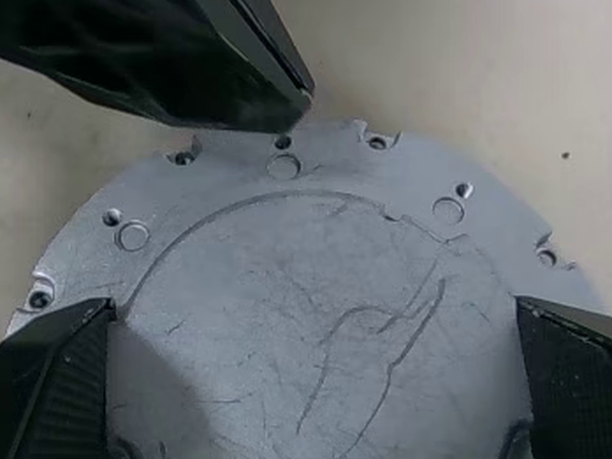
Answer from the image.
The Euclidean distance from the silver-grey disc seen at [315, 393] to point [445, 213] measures 3 centimeters.
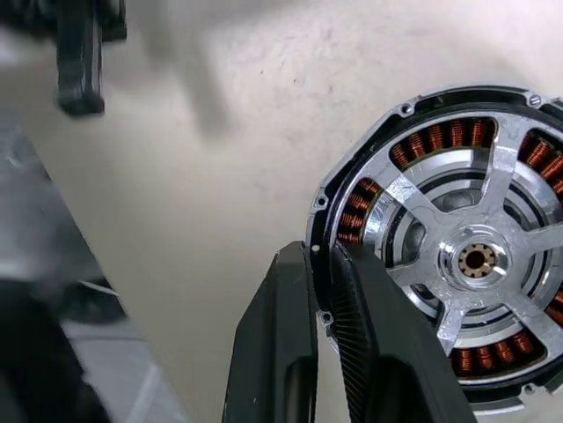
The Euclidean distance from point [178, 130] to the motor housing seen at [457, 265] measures 13 centimeters.
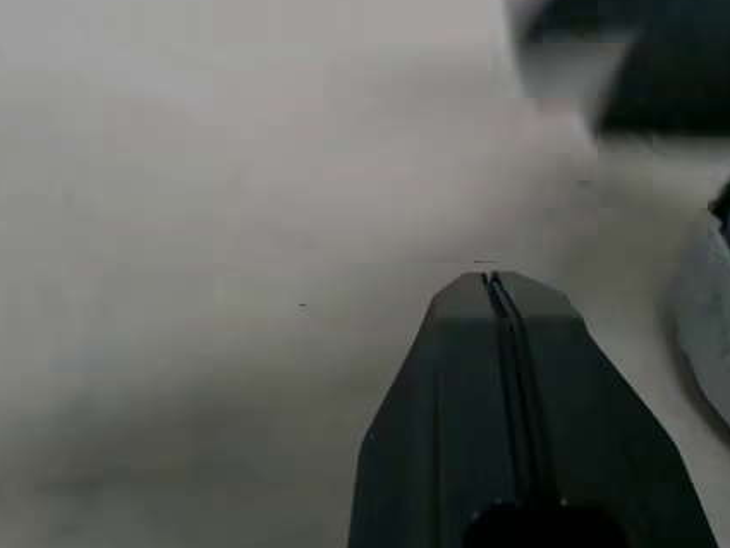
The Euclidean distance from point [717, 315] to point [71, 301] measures 13 centimeters.
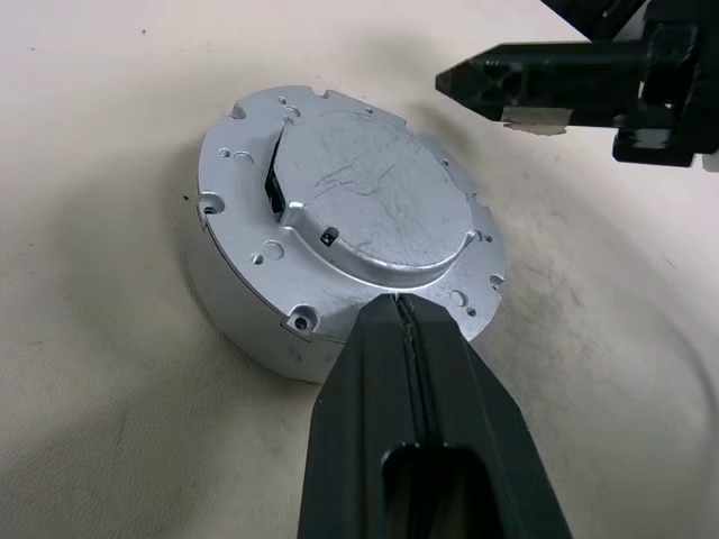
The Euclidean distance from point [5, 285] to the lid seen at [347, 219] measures 9 centimeters.
